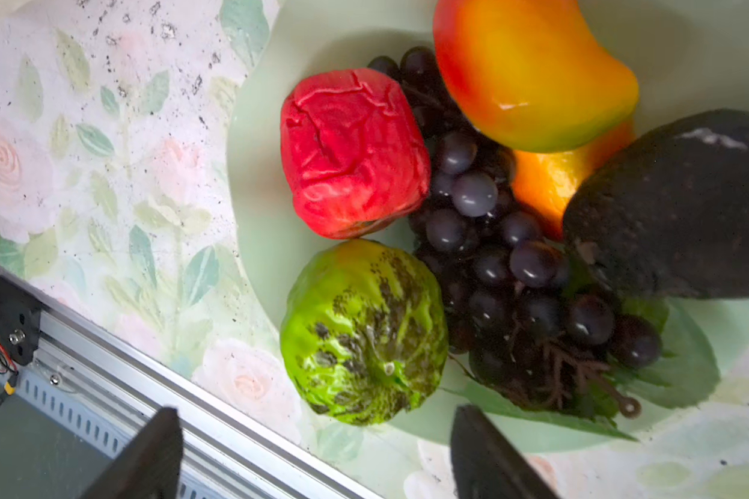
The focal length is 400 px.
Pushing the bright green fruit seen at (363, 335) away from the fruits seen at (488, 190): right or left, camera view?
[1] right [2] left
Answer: 2
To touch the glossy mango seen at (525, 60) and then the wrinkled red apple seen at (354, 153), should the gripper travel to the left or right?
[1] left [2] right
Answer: 1
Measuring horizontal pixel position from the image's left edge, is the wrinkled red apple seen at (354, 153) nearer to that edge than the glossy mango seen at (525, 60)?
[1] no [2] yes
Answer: 2
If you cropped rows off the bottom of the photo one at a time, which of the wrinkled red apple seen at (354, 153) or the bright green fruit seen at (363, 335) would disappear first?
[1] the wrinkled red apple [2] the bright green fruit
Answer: 2
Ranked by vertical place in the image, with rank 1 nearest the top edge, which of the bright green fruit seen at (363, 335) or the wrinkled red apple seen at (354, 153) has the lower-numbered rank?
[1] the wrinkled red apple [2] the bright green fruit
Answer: 1
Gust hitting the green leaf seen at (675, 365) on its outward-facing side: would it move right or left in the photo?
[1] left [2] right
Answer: 1
